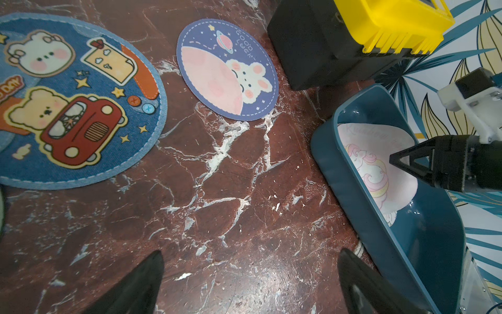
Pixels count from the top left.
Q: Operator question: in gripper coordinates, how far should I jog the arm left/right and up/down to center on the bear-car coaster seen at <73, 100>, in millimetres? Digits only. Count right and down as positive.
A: [-183, -54]
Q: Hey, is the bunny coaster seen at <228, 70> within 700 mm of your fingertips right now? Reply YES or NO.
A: YES
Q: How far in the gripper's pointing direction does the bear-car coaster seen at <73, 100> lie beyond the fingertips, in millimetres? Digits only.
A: 124
